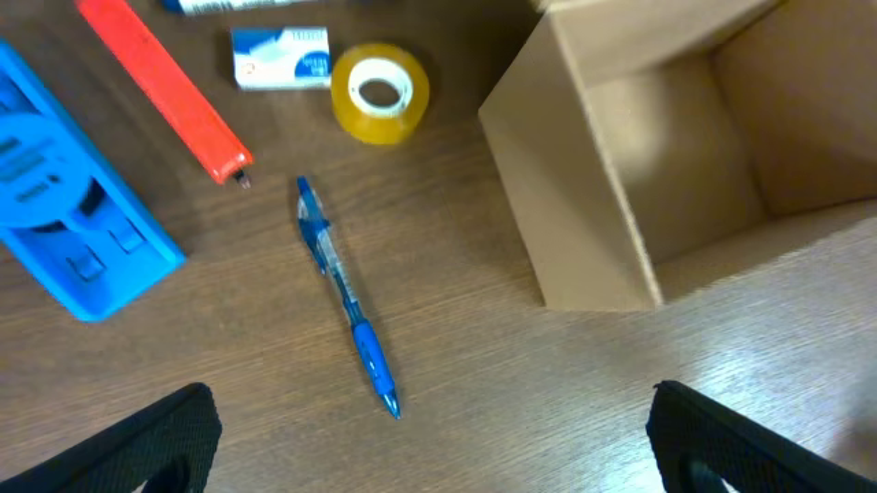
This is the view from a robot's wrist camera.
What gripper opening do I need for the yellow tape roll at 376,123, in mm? 54 mm
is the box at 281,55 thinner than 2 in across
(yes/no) yes
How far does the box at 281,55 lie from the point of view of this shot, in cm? 24.5 cm
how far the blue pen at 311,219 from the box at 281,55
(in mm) 93 mm
